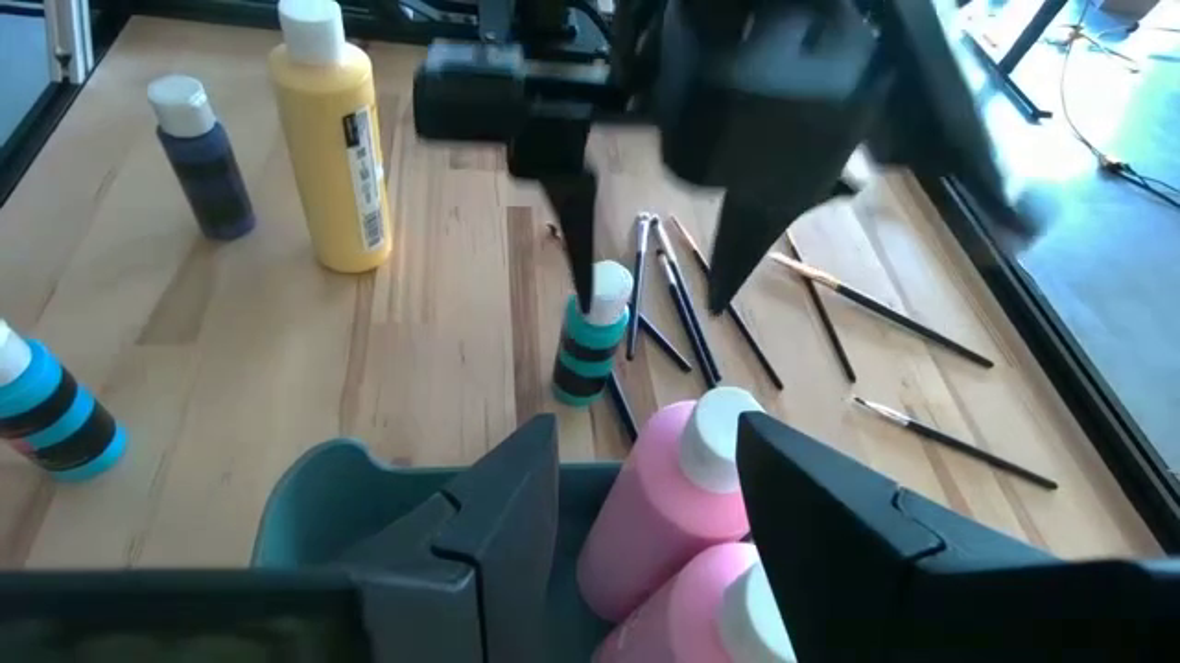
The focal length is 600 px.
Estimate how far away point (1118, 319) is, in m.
1.880
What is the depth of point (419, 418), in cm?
34.1
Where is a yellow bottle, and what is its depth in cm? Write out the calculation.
Position in the image: (321, 70)
Edge pixels: (285, 140), (377, 129)
Apparent span = √((377 - 285)² + (140 - 129)²) = 93 px
Real span ≈ 4.7 cm
Depth = focal length · real span / apparent span = 600 · 4.7 / 93 = 30.3 cm
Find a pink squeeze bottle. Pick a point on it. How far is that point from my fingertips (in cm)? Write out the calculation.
Where the fingertips would meet: at (660, 433), depth ≈ 10.9 cm
Pink squeeze bottle: at (673, 509), depth ≈ 18.8 cm
Forward = object depth - fingertip depth = 18.8 - 10.9 = 7.9 cm
Right of the fingertips ≈ 1.2 cm
Down from the fingertips ≈ 3.8 cm
Total distance = √(forward² + right² + down²) = √(7.9² + 1.2² + 3.8²) = 8.8 cm
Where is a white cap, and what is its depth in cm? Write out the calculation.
Position in the image: (710, 431)
Edge pixels: (702, 487), (732, 388)
Apparent span = √((732 - 702)² + (487 - 388)²) = 103 px
Real span ≈ 3.2 cm
Depth = focal length · real span / apparent span = 600 · 3.2 / 103 = 18.6 cm
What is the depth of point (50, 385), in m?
0.247
